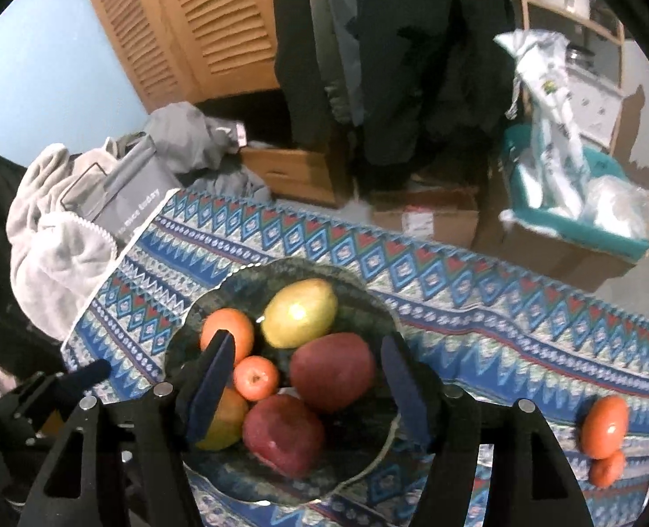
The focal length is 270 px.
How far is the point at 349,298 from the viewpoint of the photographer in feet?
0.83

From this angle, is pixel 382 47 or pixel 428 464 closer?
pixel 428 464

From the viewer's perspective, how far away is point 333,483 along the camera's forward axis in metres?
0.18

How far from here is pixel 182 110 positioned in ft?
2.01

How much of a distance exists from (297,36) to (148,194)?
42.2 cm

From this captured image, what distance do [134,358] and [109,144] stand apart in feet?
1.64

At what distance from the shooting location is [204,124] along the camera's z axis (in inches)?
25.16

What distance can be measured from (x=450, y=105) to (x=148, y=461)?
593 mm

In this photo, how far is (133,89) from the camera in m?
0.72

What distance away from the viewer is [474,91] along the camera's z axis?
36.9 cm

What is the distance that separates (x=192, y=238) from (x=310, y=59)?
391mm

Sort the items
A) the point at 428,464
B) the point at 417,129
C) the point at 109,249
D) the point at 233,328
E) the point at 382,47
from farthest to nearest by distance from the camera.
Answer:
the point at 417,129, the point at 109,249, the point at 382,47, the point at 233,328, the point at 428,464

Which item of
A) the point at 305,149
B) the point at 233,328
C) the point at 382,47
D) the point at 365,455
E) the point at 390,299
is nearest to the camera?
the point at 365,455

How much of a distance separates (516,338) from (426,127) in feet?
1.48

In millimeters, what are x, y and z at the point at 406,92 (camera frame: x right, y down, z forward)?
(138, -280, 373)

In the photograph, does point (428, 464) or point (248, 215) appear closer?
point (428, 464)

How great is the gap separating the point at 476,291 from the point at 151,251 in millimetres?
470

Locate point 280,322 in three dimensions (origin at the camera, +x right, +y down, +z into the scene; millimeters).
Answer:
(-40, 54, 241)

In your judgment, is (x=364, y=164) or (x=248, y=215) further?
(x=364, y=164)

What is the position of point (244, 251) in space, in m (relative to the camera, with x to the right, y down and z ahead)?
(-0.108, -0.016, 0.359)

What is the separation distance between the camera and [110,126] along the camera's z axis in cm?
70.6

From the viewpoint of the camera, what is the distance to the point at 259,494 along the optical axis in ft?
0.60

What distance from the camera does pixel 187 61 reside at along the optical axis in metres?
0.56
